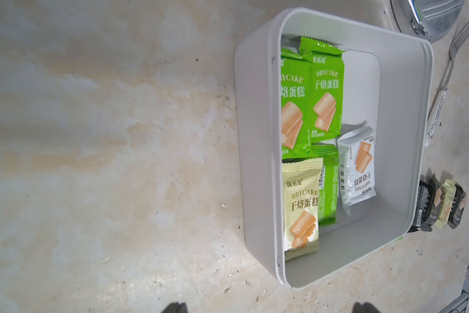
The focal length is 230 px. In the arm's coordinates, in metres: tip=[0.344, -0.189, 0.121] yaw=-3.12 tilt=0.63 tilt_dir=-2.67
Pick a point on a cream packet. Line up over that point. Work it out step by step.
Cream packet: at (300, 207)
Going straight down, the gripper lands at: (188, 219)
Error right in the image ≈ 0.085 m
Error up in the image ≈ 0.003 m
Image right, in the arm's axes = (cos(yaw), sin(yaw)) = (cos(-3.12), sin(-3.12)) = (-1.000, -0.022)
Image up, in the arm's axes = (-sin(yaw), cos(yaw)) = (0.022, -1.000)
Move = error right × image right + error up × image up = 0.085 × (-1.000, -0.022) + 0.003 × (0.022, -1.000) = (-0.085, -0.005) m
Goal = tip + move = (0.344, -0.189) + (-0.085, -0.005) = (0.259, -0.194) m
Distance to move = √((-0.085)² + (-0.005)²) = 0.085 m
Lined up to begin with (within 0.02 m)? 0.085 ≥ 0.02, so no
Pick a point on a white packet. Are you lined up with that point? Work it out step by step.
White packet: at (358, 164)
Going straight down, the gripper lands at: (188, 219)
Error right in the image ≈ 0.174 m
Error up in the image ≈ 0.027 m
Image right, in the arm's axes = (cos(yaw), sin(yaw)) = (cos(-3.12), sin(-3.12)) = (-1.000, -0.022)
Image up, in the arm's axes = (-sin(yaw), cos(yaw)) = (0.022, -1.000)
Move = error right × image right + error up × image up = 0.174 × (-1.000, -0.022) + 0.027 × (0.022, -1.000) = (-0.173, -0.031) m
Goal = tip + move = (0.344, -0.189) + (-0.173, -0.031) = (0.171, -0.220) m
Distance to move = √((-0.173)² + (-0.031)²) = 0.176 m
Lined up (within 0.02 m)? 0.176 ≥ 0.02, so no
